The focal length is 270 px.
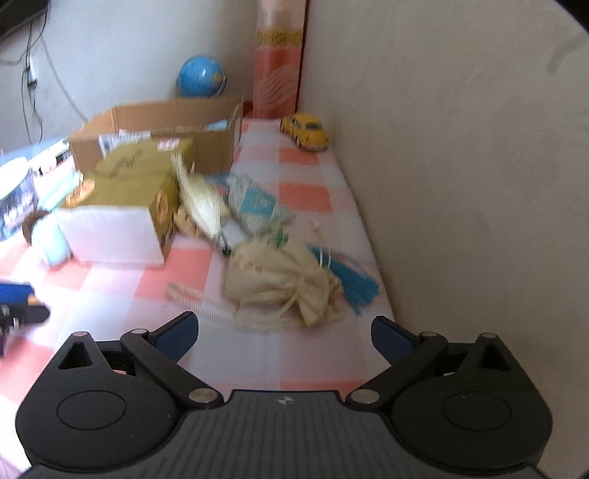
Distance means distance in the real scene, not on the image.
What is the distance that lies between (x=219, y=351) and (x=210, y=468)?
0.430 ft

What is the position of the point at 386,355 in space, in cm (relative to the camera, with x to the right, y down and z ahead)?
(4.6, 4.7, 11.4)

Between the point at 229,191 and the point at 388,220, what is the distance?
15.0 centimetres

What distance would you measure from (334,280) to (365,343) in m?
0.048

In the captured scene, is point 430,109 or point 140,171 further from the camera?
point 140,171

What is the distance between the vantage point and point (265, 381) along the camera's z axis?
0.147 metres

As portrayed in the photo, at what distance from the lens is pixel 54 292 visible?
0.172 m

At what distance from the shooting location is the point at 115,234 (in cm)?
17.8

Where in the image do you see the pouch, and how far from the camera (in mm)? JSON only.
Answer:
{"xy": [280, 284], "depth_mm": 167}

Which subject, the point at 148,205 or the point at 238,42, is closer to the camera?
the point at 148,205

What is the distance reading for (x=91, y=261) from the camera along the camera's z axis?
0.195 meters

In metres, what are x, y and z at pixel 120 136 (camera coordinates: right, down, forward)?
(-0.196, -0.137, 0.259)

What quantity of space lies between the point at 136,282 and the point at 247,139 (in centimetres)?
29.9

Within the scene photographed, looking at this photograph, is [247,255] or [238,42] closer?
[247,255]

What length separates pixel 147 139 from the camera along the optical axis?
250 millimetres

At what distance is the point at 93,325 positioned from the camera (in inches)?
6.26

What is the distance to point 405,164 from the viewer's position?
19.5cm

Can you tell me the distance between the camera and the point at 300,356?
0.528 ft
